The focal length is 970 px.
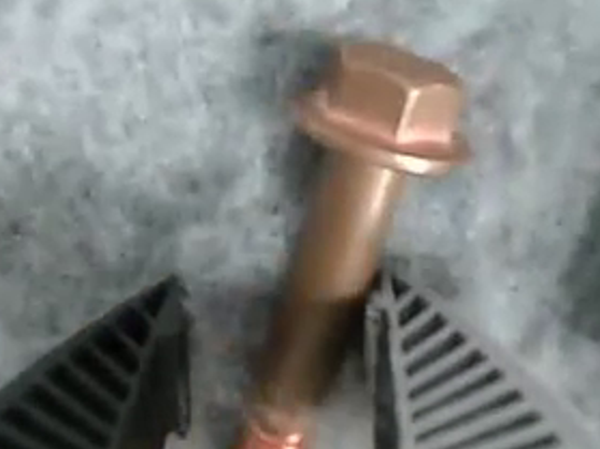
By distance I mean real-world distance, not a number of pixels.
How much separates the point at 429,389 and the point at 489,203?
2.4 cm

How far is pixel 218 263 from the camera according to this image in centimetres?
11.9

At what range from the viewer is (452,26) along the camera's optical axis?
0.11 metres

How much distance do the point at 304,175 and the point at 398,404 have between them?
0.100ft

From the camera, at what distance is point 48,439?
9.9cm

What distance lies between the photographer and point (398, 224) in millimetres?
116

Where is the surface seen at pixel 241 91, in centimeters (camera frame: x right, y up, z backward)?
(-0.7, 1.6, -11.2)

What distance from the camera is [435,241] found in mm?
116

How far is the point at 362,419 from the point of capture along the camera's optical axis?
124 millimetres

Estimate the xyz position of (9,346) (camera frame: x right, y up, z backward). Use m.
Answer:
(-0.038, -0.016, -0.125)

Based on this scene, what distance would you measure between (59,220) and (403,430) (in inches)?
2.00

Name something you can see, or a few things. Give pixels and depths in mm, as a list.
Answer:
- copper hex bolt (347, 213): 110 mm

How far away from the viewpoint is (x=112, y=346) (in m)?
0.11

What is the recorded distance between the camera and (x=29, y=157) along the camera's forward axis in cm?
11.7

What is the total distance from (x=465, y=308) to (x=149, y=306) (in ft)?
0.12
